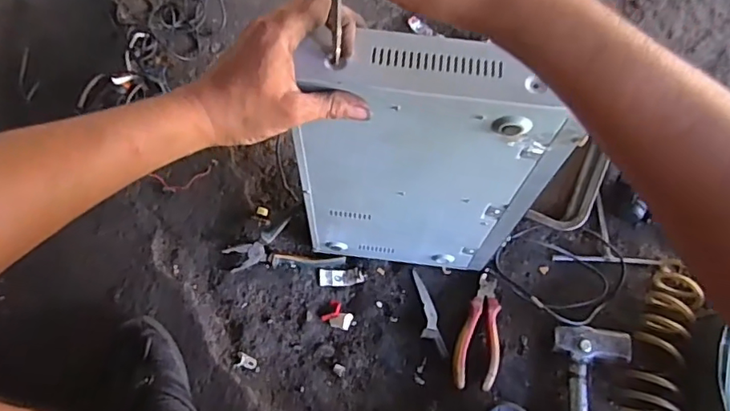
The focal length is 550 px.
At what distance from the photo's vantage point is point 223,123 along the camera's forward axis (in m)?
0.41

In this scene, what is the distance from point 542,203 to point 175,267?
22.48 inches

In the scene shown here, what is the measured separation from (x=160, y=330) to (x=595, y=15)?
2.225ft

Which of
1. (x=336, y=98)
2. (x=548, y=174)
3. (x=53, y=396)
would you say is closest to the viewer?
(x=336, y=98)

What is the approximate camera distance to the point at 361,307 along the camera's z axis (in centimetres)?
80.5

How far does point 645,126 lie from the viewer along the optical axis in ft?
0.85

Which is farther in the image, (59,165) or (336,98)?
(336,98)

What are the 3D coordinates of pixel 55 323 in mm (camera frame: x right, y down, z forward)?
(-430, 164, 761)

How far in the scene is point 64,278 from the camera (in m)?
0.78

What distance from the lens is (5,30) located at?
0.92 meters

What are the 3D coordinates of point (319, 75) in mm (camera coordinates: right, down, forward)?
(-36, -103, 433)

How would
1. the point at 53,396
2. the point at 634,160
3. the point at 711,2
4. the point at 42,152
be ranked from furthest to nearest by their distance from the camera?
the point at 711,2 > the point at 53,396 > the point at 42,152 > the point at 634,160

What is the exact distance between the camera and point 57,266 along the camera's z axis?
784mm

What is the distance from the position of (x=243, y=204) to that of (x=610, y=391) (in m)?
0.59

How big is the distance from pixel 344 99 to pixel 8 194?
23.8 cm

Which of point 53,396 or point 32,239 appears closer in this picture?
point 32,239

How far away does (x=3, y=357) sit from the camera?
2.453 ft

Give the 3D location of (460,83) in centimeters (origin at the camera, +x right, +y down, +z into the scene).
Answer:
(7.6, -9.8, 44.0)

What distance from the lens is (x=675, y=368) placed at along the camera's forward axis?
725 mm

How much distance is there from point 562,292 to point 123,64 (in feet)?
2.52

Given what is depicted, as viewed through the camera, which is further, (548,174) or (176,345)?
(176,345)

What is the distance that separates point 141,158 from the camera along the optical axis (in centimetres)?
36.7
